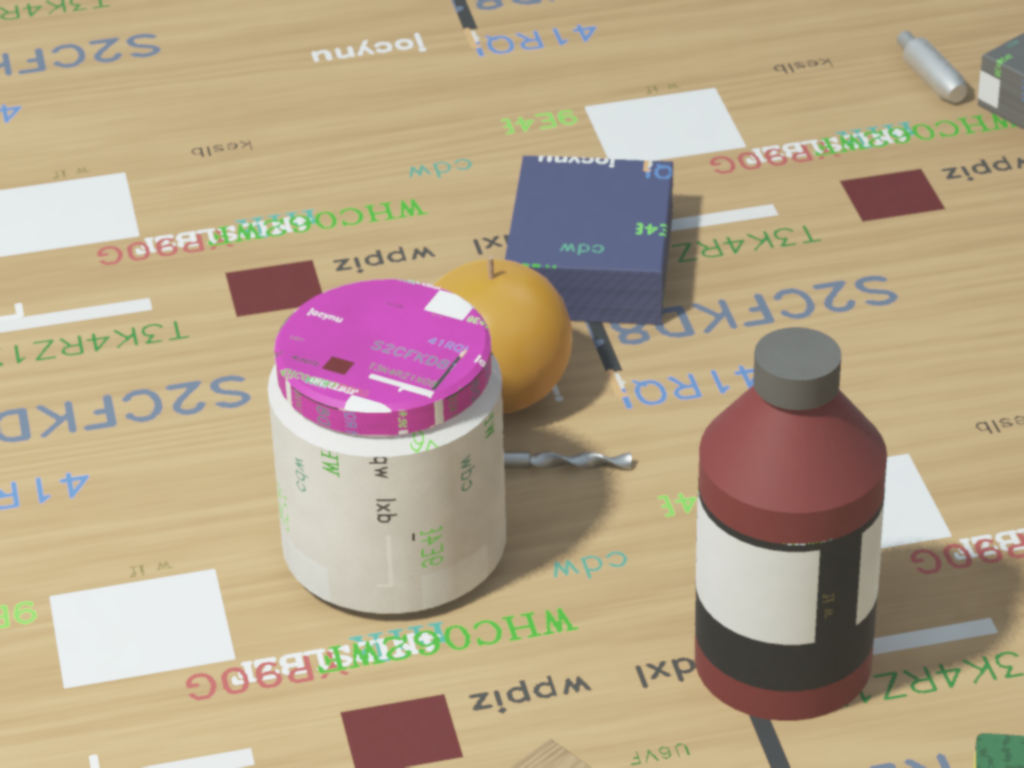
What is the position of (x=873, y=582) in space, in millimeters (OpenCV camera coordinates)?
(130, 71, 1068)

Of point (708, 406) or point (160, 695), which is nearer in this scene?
point (160, 695)

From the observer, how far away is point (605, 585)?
1146 mm

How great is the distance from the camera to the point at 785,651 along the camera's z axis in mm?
1064

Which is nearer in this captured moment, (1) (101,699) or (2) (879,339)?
(1) (101,699)

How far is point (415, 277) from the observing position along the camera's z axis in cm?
130.7

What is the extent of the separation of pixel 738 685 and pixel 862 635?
0.160ft

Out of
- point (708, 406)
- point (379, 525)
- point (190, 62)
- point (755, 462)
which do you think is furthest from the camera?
point (190, 62)

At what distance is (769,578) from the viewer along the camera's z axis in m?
1.044

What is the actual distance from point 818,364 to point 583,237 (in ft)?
0.906

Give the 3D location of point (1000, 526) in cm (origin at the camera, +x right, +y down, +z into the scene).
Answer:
(19.2, 5.6, 116.8)

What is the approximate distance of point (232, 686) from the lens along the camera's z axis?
1.106 m

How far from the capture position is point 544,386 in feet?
3.966

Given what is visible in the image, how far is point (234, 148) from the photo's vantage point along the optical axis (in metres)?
1.390

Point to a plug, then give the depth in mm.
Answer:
[932, 67], 1409 mm

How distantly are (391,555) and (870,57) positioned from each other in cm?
45.6

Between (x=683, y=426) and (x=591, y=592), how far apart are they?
0.108 metres

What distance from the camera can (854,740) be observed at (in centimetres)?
107.8
